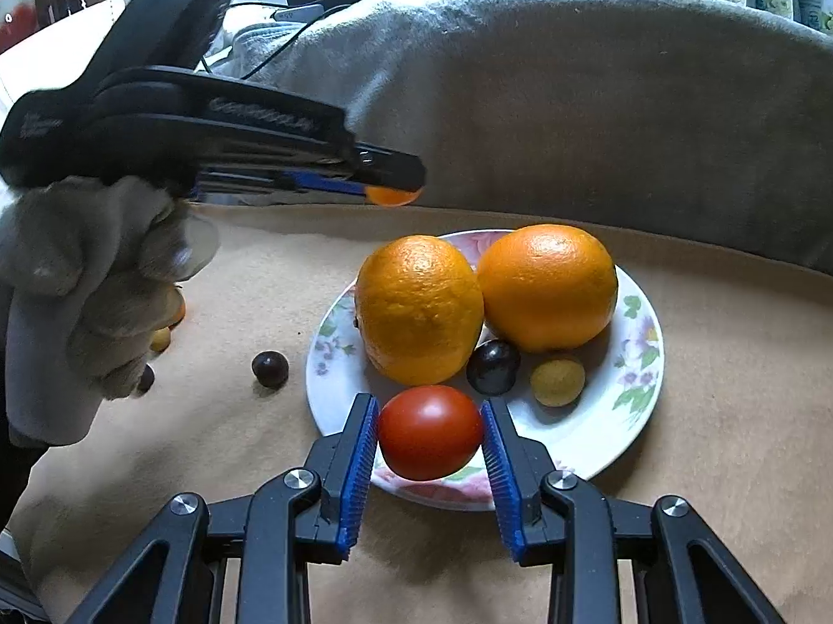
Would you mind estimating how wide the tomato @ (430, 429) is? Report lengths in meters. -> 0.031 m.
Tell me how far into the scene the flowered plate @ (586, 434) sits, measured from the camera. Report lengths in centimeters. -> 14.6 cm.
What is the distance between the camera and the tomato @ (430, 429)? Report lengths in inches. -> 4.2 in.
